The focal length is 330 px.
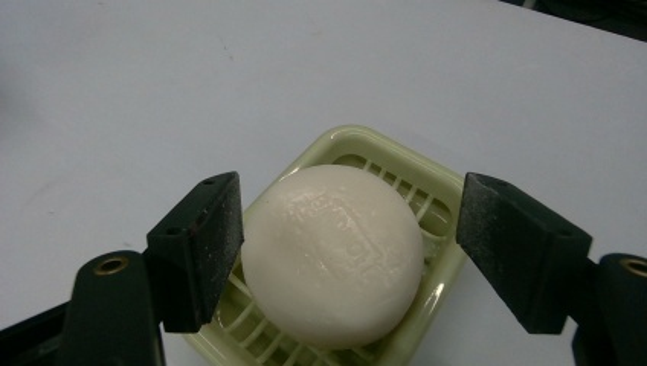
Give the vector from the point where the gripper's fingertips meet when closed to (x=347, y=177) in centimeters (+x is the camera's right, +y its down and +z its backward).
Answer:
(0.0, -0.8, -1.3)

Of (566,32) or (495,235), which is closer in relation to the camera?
(495,235)

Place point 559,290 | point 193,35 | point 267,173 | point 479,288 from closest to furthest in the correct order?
point 559,290 → point 479,288 → point 267,173 → point 193,35

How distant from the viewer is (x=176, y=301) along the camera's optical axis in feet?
0.222

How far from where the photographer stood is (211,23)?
0.896 feet

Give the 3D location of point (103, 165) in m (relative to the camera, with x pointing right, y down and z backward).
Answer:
(-0.133, -0.010, -0.200)

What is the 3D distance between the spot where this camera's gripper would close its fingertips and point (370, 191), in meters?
0.013

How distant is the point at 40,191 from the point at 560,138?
1.016 ft

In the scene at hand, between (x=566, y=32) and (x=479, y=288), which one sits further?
(x=566, y=32)

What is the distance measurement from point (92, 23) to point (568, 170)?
37.2 cm

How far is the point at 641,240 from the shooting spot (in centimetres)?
16.4

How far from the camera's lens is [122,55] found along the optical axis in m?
0.256

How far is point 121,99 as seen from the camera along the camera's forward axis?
23.0 cm

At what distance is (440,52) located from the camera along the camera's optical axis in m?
0.244

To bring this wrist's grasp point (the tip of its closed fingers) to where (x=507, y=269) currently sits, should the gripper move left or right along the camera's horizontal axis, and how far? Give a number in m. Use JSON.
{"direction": "right", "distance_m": 0.035}

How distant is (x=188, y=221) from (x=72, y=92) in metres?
0.237

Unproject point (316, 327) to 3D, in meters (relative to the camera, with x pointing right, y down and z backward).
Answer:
(-0.002, 0.045, -0.103)

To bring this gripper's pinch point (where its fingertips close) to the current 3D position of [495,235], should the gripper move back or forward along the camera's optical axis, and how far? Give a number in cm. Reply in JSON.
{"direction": "back", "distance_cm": 2.9}

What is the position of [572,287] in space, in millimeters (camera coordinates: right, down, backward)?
(51, 22, -68)

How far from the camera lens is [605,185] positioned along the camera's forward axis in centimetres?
18.1

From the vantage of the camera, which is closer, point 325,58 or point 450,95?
point 450,95

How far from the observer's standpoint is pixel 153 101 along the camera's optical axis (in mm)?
228

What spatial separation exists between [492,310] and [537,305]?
9.0 cm

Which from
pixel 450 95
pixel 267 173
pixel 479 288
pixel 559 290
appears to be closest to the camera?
pixel 559 290

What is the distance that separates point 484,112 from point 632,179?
8.6cm

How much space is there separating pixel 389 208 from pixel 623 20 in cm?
175.8

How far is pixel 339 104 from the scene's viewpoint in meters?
0.220
